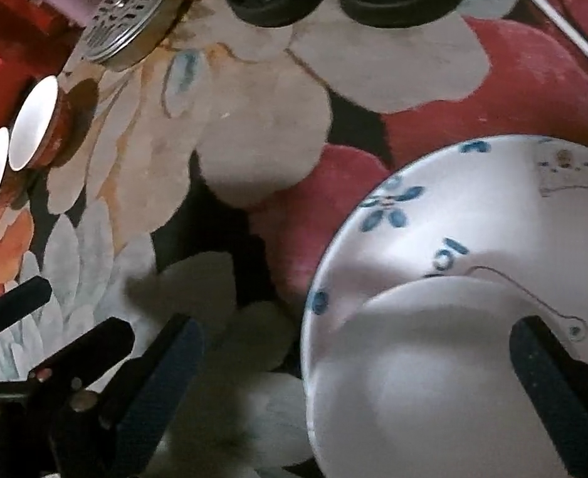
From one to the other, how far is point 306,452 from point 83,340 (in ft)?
0.504

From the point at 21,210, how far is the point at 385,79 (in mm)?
466

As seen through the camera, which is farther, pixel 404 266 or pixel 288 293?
pixel 288 293

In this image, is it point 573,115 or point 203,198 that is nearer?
point 573,115

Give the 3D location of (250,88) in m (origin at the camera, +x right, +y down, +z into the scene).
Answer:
(-0.036, -0.115, 0.281)

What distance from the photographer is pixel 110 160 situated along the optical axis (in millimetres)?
338

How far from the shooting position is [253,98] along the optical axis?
0.912 ft

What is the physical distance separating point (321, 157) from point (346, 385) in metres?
0.149

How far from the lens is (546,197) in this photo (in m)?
0.153

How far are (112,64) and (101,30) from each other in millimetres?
49

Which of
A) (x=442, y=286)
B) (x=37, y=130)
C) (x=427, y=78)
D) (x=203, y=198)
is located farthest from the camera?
(x=37, y=130)

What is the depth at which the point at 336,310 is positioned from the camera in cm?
17.9

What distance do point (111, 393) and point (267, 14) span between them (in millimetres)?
285

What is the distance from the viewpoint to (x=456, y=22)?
221mm

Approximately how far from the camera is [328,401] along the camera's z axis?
0.148 metres

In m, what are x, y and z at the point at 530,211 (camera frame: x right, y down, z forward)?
(0.112, -0.012, 0.159)

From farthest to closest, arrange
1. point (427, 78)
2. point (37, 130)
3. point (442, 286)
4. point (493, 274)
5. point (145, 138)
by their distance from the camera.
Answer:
1. point (37, 130)
2. point (145, 138)
3. point (427, 78)
4. point (493, 274)
5. point (442, 286)

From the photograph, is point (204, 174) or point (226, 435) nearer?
point (226, 435)

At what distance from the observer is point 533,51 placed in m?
0.196

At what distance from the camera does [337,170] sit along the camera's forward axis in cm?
24.0

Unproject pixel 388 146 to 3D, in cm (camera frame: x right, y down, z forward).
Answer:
(5.8, -5.7, 22.8)

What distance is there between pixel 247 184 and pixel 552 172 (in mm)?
193

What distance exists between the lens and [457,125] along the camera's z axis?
8.35 inches
